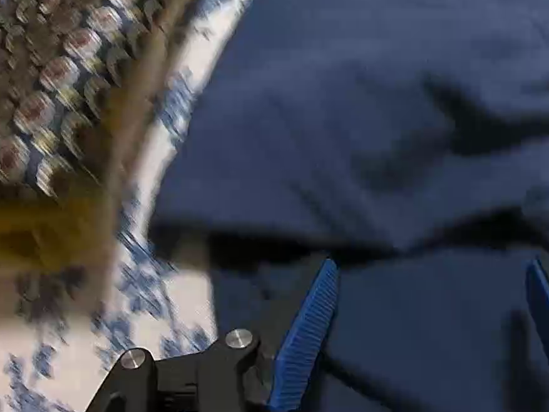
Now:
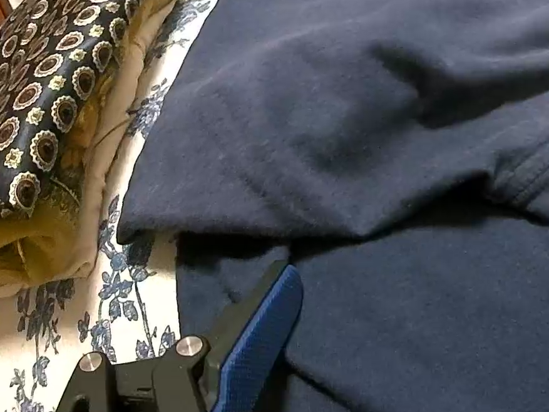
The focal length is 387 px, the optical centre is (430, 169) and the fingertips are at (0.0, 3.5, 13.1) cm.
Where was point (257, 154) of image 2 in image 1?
[305, 165]
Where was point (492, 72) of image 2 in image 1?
[522, 111]
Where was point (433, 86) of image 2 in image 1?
[471, 119]
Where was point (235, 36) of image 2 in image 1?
[274, 40]
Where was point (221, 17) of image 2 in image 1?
[257, 17]
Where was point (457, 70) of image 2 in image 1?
[493, 106]
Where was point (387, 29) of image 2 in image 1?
[426, 58]
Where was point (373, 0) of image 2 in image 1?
[410, 25]
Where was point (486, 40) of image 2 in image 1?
[516, 80]
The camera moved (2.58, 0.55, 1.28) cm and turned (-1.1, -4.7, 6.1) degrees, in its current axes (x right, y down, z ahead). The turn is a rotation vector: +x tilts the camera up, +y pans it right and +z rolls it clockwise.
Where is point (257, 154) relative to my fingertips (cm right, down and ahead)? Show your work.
Match in image 1: (305, 165)
Lens distortion: too large to triangulate
Estimated depth ≈ 11.6 cm
Right of the camera ≈ -5.6 cm
Down from the camera ≈ -0.5 cm
From the fingertips = (right, down, depth) − fingertips = (-5.6, -0.5, 11.6) − (0.0, 3.5, 13.1) = (-5.6, -4.0, -1.5) cm
Would closing now pinch that exact spot? no
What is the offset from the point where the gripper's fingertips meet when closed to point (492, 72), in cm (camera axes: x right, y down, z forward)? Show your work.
Match in image 1: (522, 111)
Lens distortion: small
With the camera's turn undone = (522, 111) rotated by (1.1, 4.7, -6.1) degrees = (549, 91)
Parallax in x = 549 − 492 = 57 px
Pixels from centre = 549 − 430 = 119 px
Depth = (focal length × move right − pixels from centre × move ahead) / parallax = (387 × 2.58 − 119 × 1.28) / 57 = (998.46 − 152.32) / 57 = 846.14 / 57 = 14.8 cm
Right of the camera = (x − centre x) × depth / focal length = (492 − 430) × 14.8 / 387 = 2.4 cm
Down from the camera = (y − centre y) × depth / focal length = (72 − 169) × 14.8 / 387 = -3.7 cm
From the fingertips = (right, down, depth) − fingertips = (2.4, -3.7, 14.8) − (0.0, 3.5, 13.1) = (2.4, -7.2, 1.7) cm
Would closing now pinch that exact spot? no
